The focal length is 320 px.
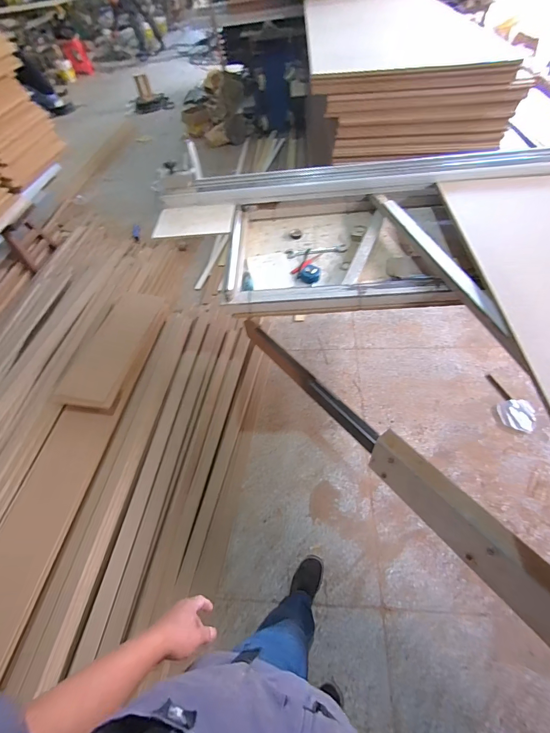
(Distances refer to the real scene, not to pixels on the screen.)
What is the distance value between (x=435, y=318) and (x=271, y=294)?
47.39 inches

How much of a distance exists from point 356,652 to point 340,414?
0.776 m

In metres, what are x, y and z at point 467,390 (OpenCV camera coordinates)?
(0.942, 0.116, 1.574)

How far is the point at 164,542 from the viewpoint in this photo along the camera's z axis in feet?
3.898

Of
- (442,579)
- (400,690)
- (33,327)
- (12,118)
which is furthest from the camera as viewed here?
(12,118)

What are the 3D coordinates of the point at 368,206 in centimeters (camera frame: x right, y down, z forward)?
(36.5, -62.1, 125.0)

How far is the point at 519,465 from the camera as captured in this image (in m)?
1.359

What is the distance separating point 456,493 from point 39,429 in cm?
156.5

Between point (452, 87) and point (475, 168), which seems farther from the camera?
point (452, 87)

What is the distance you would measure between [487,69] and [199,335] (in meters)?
1.718

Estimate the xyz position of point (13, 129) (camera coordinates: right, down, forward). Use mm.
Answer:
(-1572, -1425, 1929)

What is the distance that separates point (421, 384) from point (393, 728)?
1.254 m

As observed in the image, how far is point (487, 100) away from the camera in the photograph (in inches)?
56.03

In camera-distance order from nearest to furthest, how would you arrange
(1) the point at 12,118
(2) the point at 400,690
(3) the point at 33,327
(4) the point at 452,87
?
(2) the point at 400,690
(4) the point at 452,87
(3) the point at 33,327
(1) the point at 12,118

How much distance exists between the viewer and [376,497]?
1.337m

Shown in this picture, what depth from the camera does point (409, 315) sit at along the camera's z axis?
1.829 meters

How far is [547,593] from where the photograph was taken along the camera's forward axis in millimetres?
755

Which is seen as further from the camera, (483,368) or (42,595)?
(483,368)

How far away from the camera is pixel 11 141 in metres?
1.918

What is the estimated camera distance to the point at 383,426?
149.6 centimetres

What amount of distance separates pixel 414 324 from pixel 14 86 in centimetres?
274.3

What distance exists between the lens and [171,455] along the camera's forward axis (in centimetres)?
134.1
